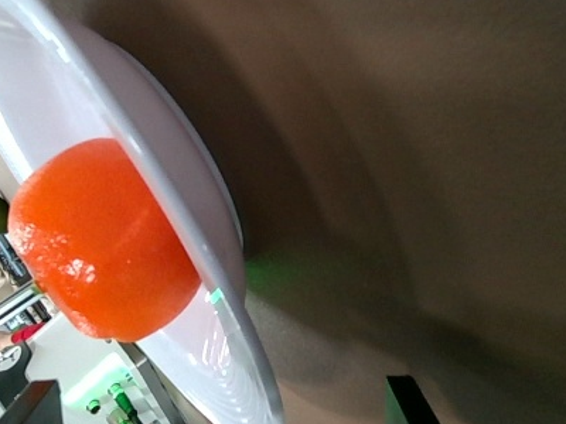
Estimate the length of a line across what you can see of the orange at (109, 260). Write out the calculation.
Actual span ≈ 7.0 cm
Endpoints: (45, 164), (156, 330)
Apparent span = √((156 - 45)² + (330 - 164)²) = 200 px
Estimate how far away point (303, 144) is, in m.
0.13
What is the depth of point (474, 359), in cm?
12.7
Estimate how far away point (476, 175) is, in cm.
9.6
